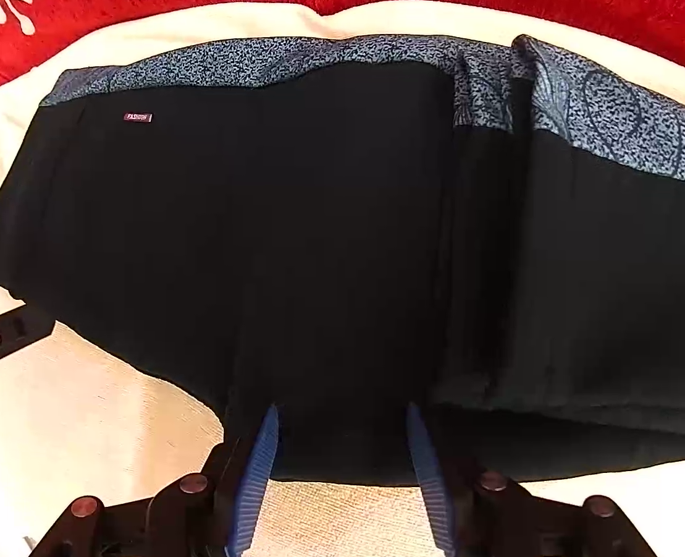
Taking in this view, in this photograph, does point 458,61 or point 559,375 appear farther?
point 458,61

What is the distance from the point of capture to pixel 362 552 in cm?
14.3

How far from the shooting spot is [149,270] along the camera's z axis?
17.3 cm

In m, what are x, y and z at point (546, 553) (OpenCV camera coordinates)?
(0.045, 0.058, 0.058)

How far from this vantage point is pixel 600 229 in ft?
0.353

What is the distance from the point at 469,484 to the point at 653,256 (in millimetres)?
104

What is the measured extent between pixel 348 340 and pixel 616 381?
0.325ft

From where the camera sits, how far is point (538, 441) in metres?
0.114

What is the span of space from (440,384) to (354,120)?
11.8 centimetres

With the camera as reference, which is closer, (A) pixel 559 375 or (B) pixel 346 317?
(A) pixel 559 375

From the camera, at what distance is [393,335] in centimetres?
13.9

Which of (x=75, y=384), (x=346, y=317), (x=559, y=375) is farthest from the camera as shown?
(x=75, y=384)

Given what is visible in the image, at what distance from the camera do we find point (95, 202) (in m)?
0.189

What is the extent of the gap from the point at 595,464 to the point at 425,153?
14.3 cm

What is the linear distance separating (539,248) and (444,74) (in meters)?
0.098

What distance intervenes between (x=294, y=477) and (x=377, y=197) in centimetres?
11.6

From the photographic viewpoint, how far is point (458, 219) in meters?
0.136

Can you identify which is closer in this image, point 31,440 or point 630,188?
point 630,188

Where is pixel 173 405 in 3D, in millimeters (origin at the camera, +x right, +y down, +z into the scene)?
(-91, 66, 182)

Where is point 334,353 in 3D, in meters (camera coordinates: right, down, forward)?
(-0.003, 0.028, 0.141)

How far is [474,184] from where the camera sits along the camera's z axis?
135 millimetres

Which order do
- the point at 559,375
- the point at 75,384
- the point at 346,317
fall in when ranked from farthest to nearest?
the point at 75,384 > the point at 346,317 > the point at 559,375

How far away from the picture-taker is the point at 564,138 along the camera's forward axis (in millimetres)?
113
